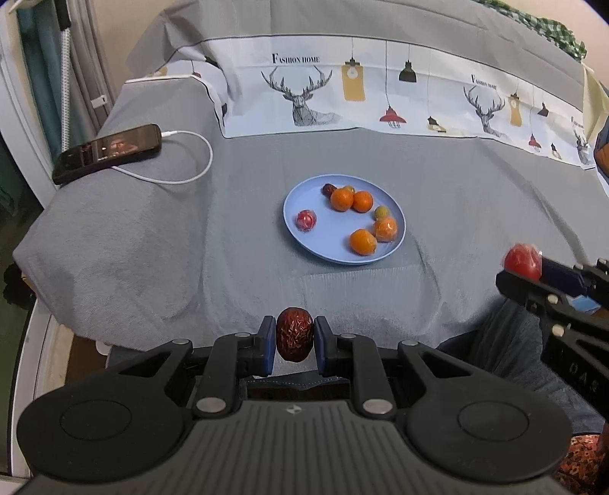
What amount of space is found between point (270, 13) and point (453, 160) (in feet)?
1.995

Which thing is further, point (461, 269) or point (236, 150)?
point (236, 150)

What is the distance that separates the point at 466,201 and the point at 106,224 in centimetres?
61.9

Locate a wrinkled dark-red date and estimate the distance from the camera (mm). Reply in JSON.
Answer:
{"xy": [294, 339], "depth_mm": 137}

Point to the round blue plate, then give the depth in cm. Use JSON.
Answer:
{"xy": [305, 202], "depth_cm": 47.7}

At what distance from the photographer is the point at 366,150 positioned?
596mm

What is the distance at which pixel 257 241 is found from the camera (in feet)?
1.428

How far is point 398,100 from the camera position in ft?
2.255

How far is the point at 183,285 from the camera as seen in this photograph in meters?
0.312

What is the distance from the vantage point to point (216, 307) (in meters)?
0.367

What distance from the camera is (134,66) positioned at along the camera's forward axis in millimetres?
588

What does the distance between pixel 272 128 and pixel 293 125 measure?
0.054 m

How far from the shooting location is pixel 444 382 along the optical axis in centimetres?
6.5

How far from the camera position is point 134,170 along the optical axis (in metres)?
0.301

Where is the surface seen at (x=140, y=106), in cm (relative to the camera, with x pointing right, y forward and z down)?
(-27.7, 39.6, -26.4)

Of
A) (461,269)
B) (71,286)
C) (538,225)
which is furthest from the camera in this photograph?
(538,225)

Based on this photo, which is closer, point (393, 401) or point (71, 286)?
point (393, 401)

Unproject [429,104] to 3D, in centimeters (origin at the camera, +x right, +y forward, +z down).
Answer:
(39.7, 69.5, -45.0)

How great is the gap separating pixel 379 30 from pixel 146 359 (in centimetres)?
86.1
